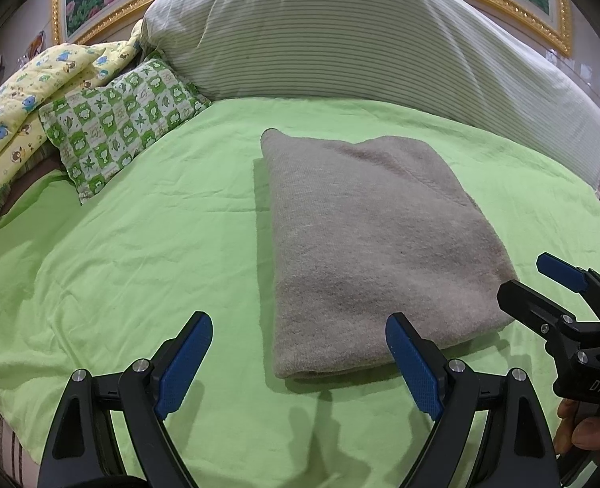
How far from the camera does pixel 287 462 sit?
0.124 meters

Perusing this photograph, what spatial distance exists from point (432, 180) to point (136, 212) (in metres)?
0.357

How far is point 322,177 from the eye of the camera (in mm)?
203

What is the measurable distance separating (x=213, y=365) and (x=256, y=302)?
0.222 feet

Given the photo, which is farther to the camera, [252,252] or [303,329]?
[252,252]

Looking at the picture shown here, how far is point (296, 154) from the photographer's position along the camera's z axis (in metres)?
0.236

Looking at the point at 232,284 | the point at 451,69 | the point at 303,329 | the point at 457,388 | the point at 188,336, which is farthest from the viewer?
the point at 451,69

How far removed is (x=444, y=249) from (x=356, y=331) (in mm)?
93

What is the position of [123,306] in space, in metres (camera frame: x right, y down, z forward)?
(-0.185, 0.064, 0.205)

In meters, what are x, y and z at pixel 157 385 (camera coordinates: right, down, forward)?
(-0.047, 0.046, 0.062)

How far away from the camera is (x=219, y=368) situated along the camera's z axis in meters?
0.173

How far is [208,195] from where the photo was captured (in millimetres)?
304

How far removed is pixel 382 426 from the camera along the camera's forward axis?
0.139 m

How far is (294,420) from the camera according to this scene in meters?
0.147

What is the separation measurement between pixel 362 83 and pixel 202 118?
334 mm

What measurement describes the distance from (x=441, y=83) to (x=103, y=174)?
68.8cm

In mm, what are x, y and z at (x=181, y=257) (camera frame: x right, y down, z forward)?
(-128, 14, 246)

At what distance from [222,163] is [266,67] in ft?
0.868

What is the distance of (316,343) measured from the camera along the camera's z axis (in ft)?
0.485

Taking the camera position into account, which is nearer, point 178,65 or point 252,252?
point 252,252

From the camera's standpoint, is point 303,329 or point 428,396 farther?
point 303,329

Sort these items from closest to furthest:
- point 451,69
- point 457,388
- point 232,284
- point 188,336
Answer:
point 457,388 < point 188,336 < point 232,284 < point 451,69

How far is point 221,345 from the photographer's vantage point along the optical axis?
186 mm
